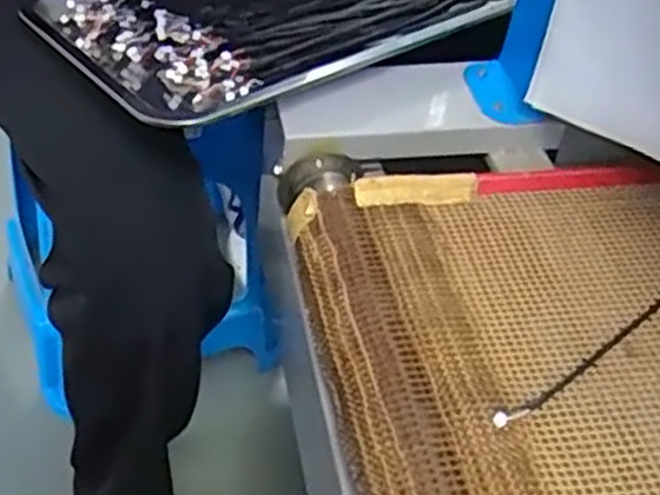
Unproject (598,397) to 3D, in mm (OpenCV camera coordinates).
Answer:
(146, 83, 490)

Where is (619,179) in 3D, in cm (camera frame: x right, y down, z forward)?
(20.3, -4.9, 62.9)

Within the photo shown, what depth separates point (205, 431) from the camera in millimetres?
1068

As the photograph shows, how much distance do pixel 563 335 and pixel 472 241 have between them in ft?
0.287

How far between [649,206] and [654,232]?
28 millimetres

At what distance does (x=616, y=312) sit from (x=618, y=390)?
0.059 metres

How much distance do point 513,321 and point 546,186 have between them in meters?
0.137

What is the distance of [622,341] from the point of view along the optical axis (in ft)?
1.700

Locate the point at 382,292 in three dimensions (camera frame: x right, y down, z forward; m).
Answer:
(0.031, 0.028, 0.527)

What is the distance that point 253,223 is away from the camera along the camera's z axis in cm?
104.4

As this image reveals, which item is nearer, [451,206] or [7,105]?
[451,206]

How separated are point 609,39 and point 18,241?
0.827 m

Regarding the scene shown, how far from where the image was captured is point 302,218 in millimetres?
576

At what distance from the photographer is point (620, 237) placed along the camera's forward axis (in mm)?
584

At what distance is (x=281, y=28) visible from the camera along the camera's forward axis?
0.686 metres

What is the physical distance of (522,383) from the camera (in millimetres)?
484

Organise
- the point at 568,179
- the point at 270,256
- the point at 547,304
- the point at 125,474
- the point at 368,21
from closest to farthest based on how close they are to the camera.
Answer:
the point at 547,304 → the point at 568,179 → the point at 368,21 → the point at 125,474 → the point at 270,256

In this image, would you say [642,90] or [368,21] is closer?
[642,90]

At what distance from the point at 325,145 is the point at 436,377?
20.7cm

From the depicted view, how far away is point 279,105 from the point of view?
635 mm

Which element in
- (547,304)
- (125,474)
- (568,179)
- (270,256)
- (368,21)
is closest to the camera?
(547,304)

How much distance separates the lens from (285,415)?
3.627 ft

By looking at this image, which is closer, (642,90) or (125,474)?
(642,90)
